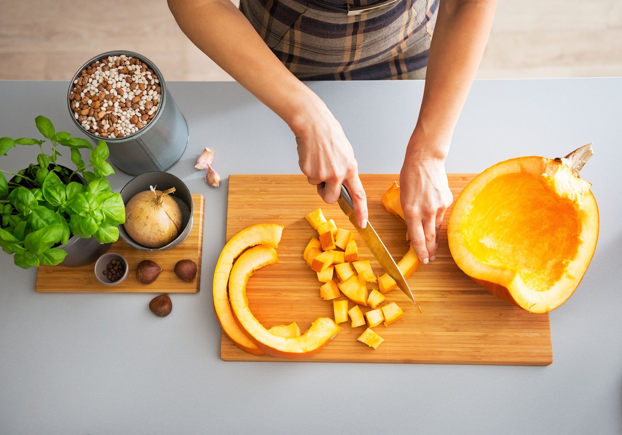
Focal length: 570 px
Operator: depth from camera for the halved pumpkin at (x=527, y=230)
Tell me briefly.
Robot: It's 0.821 m away.
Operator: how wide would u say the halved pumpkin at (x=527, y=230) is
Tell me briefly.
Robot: About 0.199 m, judging by the image.
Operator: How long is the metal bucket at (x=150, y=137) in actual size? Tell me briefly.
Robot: Around 0.184 m long.
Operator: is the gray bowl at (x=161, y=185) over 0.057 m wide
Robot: Yes
